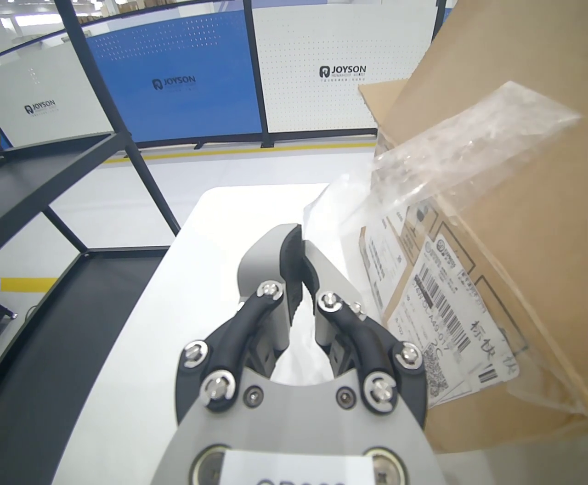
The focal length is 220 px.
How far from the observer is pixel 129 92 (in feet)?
6.63

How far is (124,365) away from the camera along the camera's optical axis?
21.7 centimetres

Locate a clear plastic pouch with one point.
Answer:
(459, 151)

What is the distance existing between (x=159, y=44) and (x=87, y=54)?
2.18m

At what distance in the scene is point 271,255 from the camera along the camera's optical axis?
104 millimetres

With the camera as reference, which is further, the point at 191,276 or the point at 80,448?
the point at 191,276

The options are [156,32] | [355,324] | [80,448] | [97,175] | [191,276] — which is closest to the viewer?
[355,324]

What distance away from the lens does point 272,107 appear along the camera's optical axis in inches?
86.69

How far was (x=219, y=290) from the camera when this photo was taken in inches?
11.12

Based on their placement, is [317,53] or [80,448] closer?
[80,448]

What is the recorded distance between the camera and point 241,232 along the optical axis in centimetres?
36.1

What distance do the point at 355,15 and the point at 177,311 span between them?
2514 mm

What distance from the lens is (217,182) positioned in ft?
6.26

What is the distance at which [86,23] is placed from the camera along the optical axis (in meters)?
1.66

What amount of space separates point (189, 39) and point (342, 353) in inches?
104.82

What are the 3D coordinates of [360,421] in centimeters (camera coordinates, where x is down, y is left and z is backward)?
(4.5, -1.5, -5.3)

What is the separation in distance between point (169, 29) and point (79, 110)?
129.2cm

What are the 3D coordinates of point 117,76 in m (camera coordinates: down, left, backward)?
(-1.584, 1.718, -1.920)
